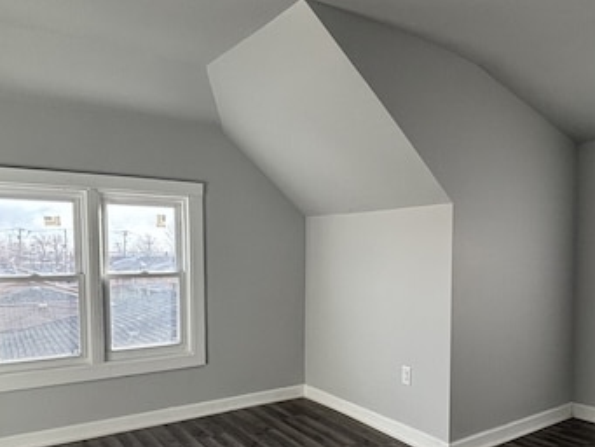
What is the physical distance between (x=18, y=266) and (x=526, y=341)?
3745mm

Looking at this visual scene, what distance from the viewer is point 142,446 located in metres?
3.62

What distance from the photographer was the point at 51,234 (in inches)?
155

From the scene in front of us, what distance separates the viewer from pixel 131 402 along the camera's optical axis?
159 inches

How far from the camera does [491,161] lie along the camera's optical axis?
11.4 feet

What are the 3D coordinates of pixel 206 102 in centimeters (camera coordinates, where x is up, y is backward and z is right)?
(90, -414, -66)

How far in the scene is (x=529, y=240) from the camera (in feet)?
12.2

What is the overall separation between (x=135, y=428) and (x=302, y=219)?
7.60 feet

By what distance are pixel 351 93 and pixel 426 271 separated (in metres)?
1.28

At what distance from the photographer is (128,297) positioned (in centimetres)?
419

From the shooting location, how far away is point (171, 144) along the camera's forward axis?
14.2 feet

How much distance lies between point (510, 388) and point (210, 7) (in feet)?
10.3

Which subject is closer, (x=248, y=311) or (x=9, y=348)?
(x=9, y=348)

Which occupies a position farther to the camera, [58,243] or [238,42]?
[58,243]

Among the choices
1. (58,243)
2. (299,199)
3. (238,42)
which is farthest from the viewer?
(299,199)

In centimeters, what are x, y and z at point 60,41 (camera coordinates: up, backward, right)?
(104, -331, -136)

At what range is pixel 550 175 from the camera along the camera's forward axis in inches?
153

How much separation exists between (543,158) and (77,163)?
11.5ft

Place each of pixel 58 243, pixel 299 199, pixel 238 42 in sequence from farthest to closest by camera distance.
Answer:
pixel 299 199 → pixel 58 243 → pixel 238 42

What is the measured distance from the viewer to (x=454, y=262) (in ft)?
10.7

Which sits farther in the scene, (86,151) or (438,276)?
(86,151)

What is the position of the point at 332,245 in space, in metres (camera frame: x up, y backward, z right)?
(-0.21, -4.51, 0.33)

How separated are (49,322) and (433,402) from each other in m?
2.84
